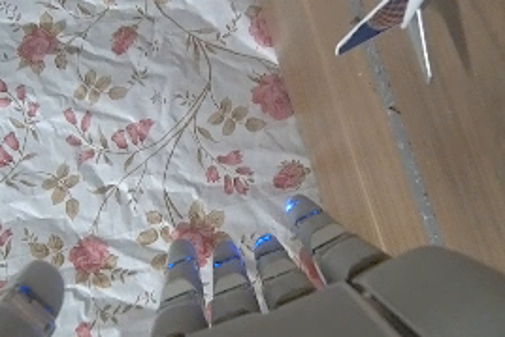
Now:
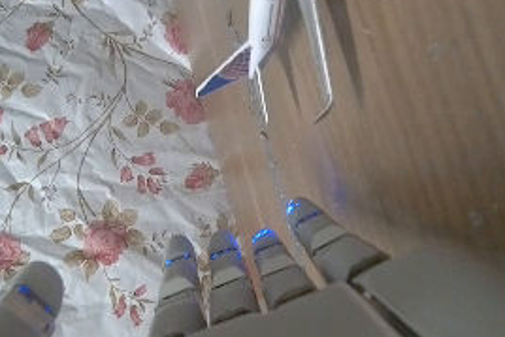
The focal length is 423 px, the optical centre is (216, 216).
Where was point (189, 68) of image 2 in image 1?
[275, 61]
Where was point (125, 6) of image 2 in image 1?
[208, 3]
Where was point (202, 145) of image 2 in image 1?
[291, 142]
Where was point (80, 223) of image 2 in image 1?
[166, 225]
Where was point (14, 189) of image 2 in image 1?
[101, 192]
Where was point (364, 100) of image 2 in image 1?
out of view
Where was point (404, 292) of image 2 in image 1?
on the gripper
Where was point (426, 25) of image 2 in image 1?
out of view
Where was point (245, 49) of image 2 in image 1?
out of view
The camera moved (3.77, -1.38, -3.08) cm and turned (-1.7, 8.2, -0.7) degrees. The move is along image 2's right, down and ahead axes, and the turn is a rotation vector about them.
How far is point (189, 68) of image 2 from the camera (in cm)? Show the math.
Match in image 1: (275, 61)
Lens distortion: small, but non-square pixels can throw off triangulation
Depth ≈ 57.9 cm
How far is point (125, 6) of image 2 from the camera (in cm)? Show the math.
Match in image 1: (208, 3)
Lens distortion: small, but non-square pixels can throw off triangulation
Depth ≈ 57.6 cm
